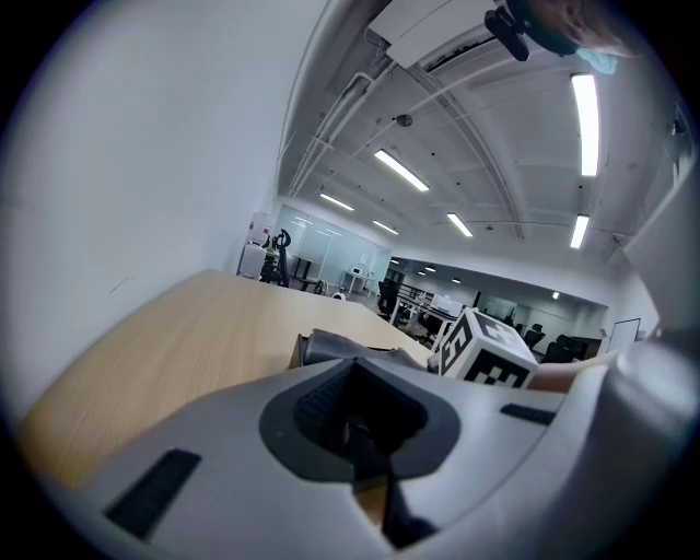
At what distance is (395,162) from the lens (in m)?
2.313

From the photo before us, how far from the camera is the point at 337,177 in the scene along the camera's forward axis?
14.955 feet

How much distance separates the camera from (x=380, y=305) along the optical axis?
11.818ft

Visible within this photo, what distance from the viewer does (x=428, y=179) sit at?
134.31 inches

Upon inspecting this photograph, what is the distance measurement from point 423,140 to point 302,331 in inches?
142.76

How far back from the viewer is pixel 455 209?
4.072 metres

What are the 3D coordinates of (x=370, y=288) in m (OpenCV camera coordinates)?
(0.624, 0.257, 5.271)

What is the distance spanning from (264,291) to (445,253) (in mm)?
5509

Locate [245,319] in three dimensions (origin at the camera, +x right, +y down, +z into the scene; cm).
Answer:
(-33.7, 12.7, 46.9)

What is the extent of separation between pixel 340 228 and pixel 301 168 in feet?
7.458

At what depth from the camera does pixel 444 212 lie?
4449 mm

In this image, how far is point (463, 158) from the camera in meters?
2.330

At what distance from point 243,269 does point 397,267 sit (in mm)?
4598

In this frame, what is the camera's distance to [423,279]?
5.342 m

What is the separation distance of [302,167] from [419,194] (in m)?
3.147

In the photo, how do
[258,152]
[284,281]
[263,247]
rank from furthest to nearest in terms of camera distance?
1. [263,247]
2. [284,281]
3. [258,152]

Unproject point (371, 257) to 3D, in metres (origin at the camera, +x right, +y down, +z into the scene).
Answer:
(0.666, -0.740, 5.303)

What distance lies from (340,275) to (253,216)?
3451mm

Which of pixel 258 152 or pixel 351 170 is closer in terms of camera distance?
pixel 258 152

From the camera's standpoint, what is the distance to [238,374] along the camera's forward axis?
25.8 centimetres

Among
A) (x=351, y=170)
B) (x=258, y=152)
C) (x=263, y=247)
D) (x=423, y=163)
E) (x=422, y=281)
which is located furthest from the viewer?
(x=422, y=281)

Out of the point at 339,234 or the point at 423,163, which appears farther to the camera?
the point at 339,234

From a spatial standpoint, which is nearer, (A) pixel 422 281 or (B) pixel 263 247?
(B) pixel 263 247
